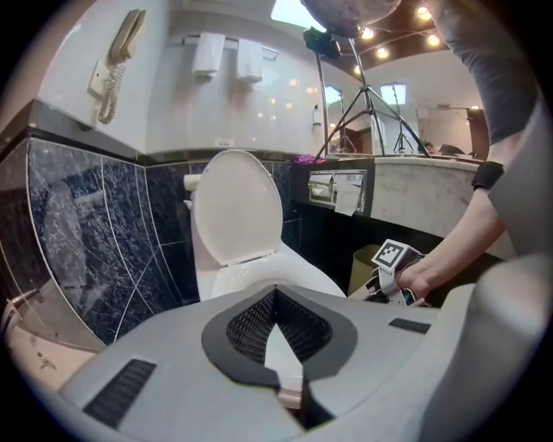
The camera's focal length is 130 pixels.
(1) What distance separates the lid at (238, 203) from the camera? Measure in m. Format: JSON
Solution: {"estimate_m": 0.503}
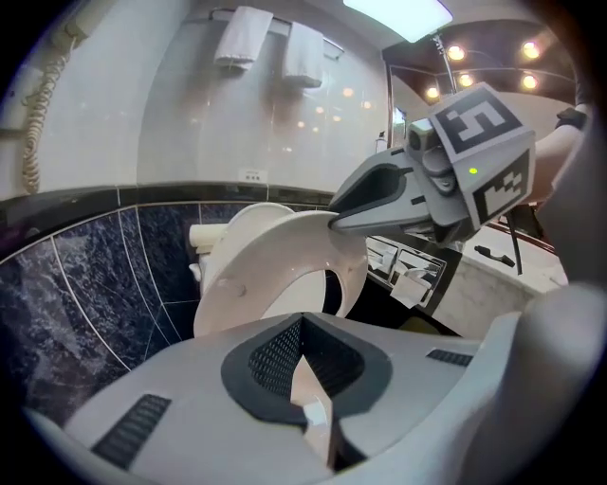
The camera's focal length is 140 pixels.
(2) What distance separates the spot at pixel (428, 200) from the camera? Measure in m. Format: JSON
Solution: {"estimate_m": 0.092}
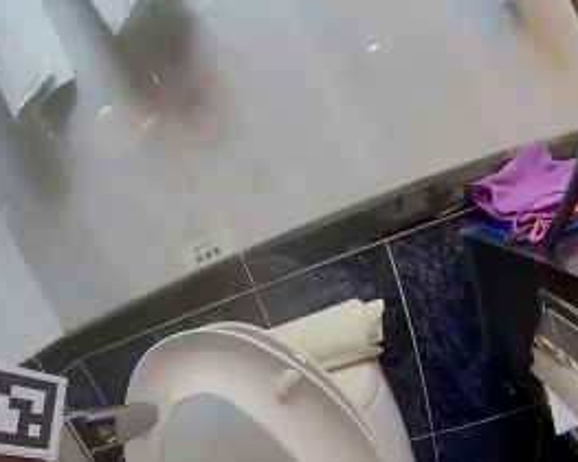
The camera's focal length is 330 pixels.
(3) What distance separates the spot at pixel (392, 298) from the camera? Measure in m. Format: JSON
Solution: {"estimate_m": 0.566}
